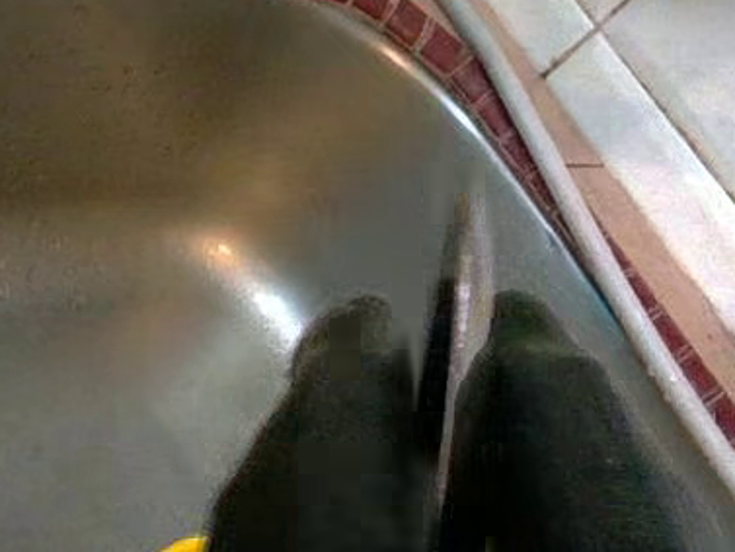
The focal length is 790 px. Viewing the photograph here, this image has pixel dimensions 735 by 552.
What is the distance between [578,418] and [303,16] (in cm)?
25.1

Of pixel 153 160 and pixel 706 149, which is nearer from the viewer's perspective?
pixel 153 160

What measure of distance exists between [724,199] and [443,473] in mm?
326

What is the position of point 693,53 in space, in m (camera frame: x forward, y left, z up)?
(0.354, -0.146, 0.100)

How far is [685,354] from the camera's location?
0.303 meters

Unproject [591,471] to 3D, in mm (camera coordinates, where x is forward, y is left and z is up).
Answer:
(62, -18, -15)

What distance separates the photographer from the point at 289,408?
72mm

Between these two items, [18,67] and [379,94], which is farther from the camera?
[379,94]

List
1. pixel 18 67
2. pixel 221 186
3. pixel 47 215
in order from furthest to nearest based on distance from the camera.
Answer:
pixel 221 186 → pixel 47 215 → pixel 18 67

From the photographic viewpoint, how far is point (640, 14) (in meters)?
0.364

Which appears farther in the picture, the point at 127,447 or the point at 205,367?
the point at 205,367

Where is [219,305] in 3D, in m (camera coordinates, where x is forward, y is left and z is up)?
(0.357, 0.068, -0.013)

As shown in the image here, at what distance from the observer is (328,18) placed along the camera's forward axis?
297mm

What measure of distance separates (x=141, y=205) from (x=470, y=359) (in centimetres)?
26.8

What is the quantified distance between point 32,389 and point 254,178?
0.405ft

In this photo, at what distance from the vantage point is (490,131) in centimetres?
32.6

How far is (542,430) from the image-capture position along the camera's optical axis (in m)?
0.066

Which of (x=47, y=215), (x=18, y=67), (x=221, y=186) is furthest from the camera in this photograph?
(x=221, y=186)

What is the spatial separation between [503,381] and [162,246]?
0.288 m

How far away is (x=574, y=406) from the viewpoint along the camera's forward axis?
6.8 centimetres

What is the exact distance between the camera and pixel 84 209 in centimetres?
30.8

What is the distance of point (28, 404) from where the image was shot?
28.3 centimetres

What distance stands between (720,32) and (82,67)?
26.9 centimetres
